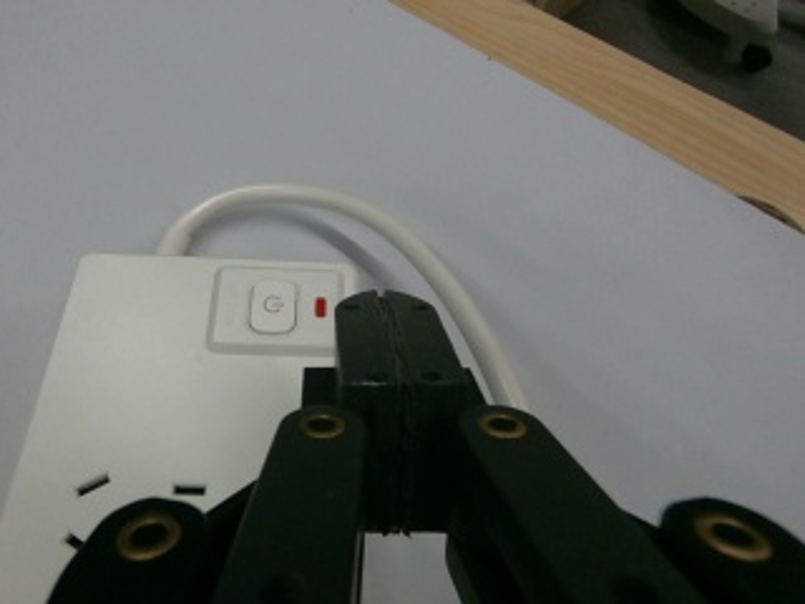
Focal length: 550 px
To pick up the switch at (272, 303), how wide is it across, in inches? 0.5 in
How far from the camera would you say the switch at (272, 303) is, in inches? 6.3 in
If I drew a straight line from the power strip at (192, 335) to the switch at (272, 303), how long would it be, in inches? 1.0 in
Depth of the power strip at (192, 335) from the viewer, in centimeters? 15.4 cm
